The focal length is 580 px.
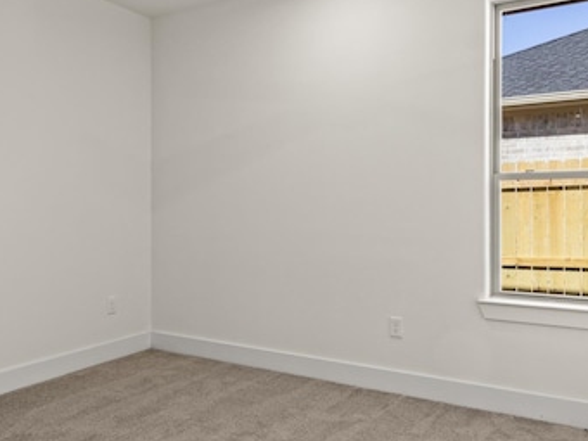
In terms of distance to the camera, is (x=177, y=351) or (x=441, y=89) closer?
(x=441, y=89)

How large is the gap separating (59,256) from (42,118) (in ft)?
3.09

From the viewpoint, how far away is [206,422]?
3.06 meters

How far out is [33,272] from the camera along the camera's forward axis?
3715 mm

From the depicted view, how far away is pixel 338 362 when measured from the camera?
12.5 ft

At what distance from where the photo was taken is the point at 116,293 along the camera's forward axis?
14.2 ft

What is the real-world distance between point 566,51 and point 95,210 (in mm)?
3222

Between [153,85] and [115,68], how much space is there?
39cm

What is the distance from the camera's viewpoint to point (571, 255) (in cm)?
332

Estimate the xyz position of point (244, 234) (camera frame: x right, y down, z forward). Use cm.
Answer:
(-37, 10, 420)

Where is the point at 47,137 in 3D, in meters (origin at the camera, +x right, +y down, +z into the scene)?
(-1.66, -0.56, 3.79)

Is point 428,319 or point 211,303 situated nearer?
point 428,319

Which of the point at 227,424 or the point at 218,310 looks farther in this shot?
the point at 218,310

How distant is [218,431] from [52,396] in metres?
1.18

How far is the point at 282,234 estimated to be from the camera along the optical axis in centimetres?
404

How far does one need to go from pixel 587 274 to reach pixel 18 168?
346 cm

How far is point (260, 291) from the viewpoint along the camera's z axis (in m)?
4.13

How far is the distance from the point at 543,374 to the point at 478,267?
26.1 inches

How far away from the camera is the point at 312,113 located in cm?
391

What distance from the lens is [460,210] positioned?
3.41m

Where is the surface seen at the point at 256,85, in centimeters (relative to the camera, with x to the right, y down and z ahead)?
(-27, -97, 414)
